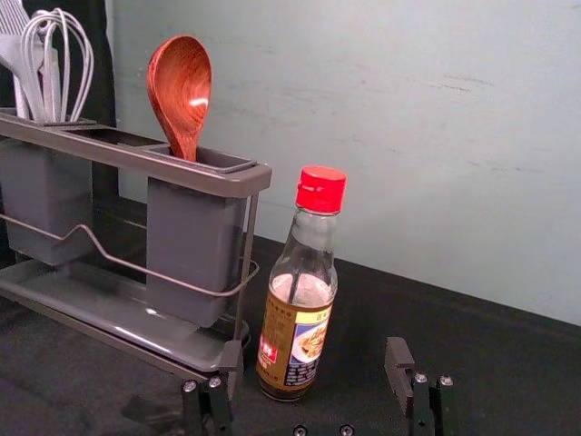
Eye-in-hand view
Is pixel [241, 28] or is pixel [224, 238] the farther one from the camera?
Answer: pixel [241, 28]
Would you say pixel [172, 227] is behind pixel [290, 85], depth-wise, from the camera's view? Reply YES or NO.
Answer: NO
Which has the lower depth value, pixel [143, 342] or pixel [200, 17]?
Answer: pixel [143, 342]
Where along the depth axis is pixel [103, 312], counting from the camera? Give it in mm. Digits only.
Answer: 308
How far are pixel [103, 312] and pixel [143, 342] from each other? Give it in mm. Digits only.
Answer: 57
